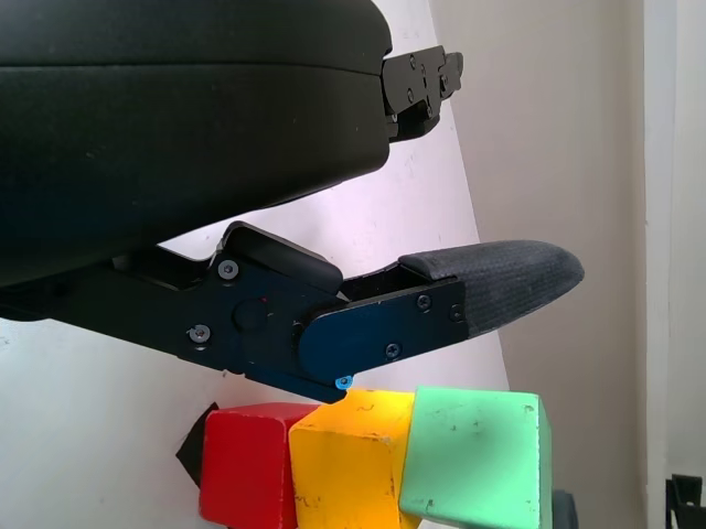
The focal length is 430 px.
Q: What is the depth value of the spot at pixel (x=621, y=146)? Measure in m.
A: About 0.527 m from the camera.
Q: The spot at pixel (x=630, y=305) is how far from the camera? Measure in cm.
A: 60.8 cm.
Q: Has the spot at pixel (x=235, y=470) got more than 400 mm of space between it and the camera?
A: no
